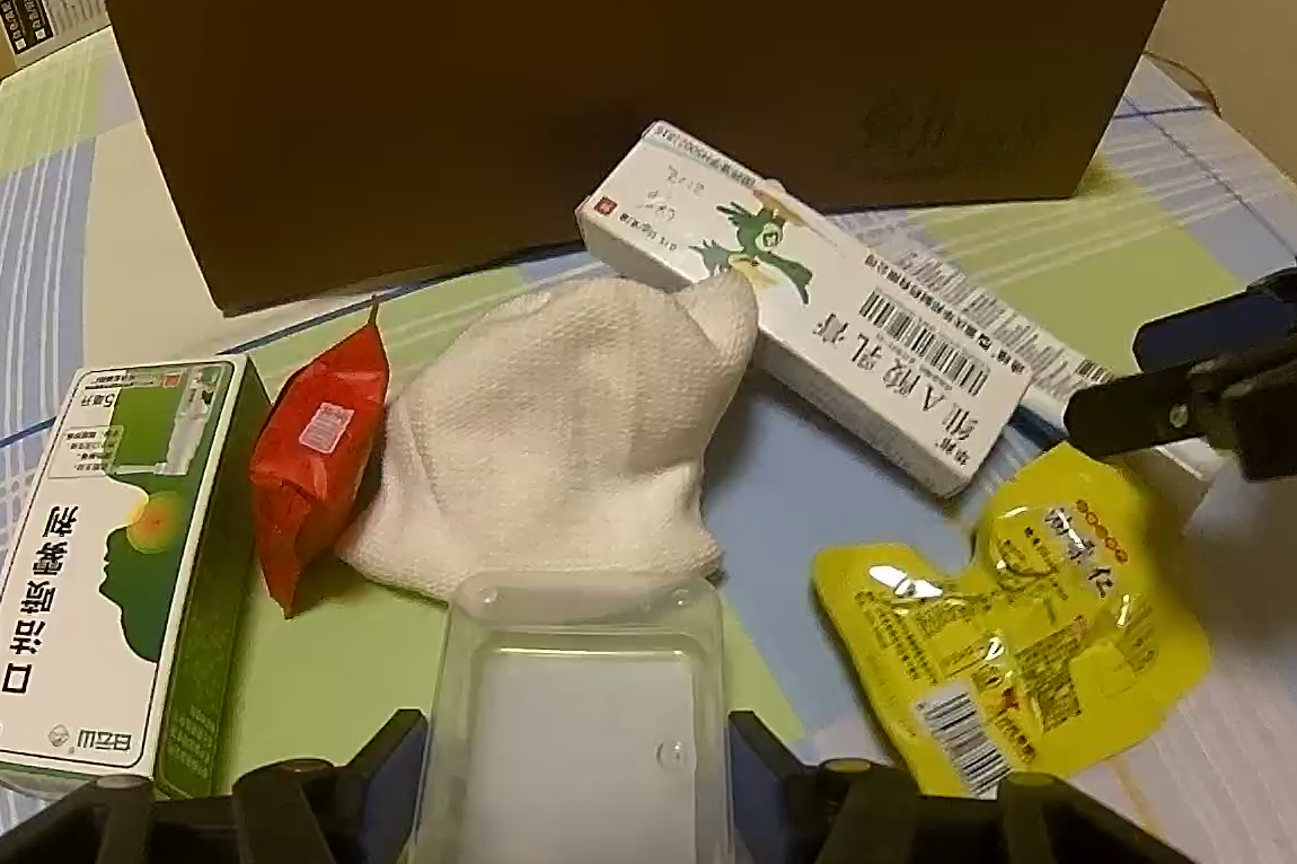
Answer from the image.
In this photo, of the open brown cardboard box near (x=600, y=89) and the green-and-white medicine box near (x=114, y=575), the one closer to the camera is the green-and-white medicine box.
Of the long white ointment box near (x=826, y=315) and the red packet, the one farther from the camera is the long white ointment box.
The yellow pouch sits 0.179 m from the camera.
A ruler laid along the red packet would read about 0.065 m.
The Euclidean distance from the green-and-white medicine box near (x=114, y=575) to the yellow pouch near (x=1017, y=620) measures 0.208 m.
